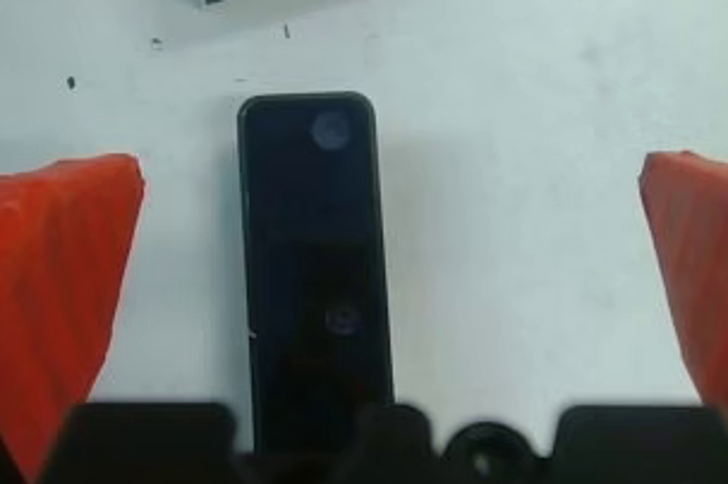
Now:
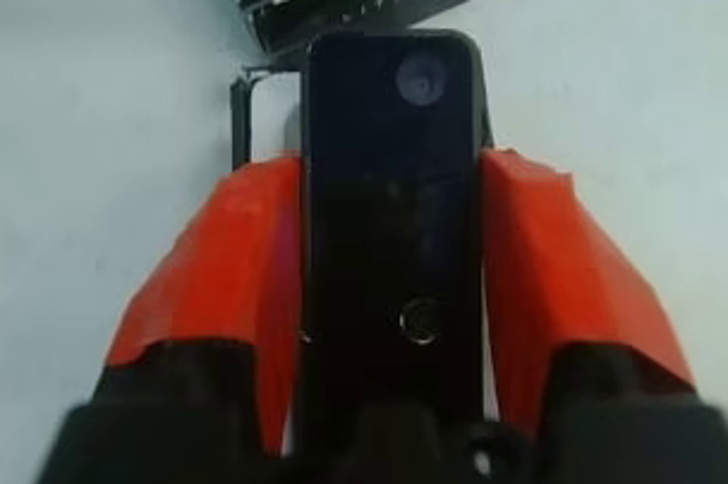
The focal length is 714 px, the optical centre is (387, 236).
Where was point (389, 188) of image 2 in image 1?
moved
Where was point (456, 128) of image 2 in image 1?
moved
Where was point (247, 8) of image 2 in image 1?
moved
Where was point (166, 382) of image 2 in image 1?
on the gripper
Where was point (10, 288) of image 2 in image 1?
out of view
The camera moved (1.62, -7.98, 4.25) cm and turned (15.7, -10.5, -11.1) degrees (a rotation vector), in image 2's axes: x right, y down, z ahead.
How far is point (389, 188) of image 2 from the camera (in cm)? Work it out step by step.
Same point in image 1: it moved, so can't triangulate
Estimated depth ≈ 11.4 cm
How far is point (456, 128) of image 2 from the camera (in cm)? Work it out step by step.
Same point in image 1: it moved, so can't triangulate
Estimated depth ≈ 11.4 cm
